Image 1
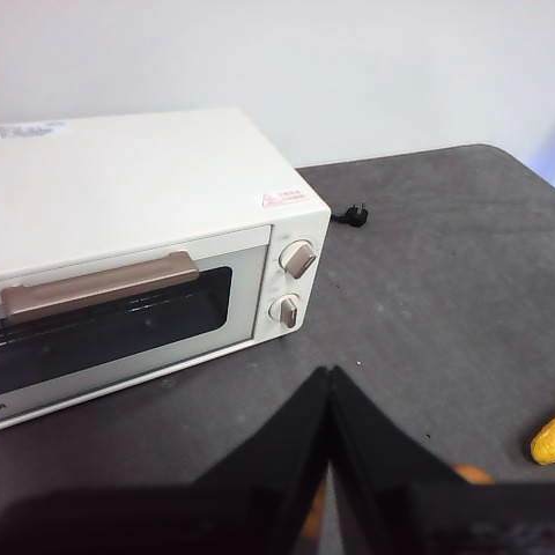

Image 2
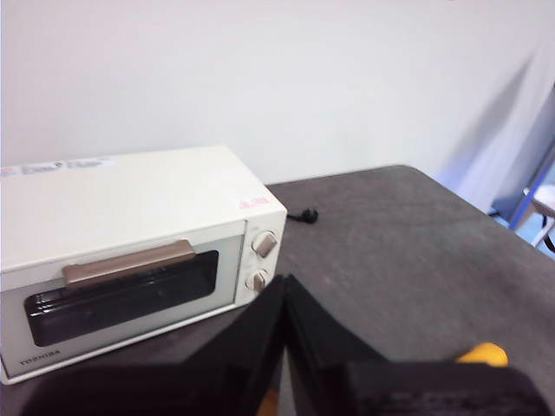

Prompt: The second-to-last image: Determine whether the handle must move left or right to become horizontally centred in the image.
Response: right

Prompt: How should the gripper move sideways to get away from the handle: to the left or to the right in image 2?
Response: right

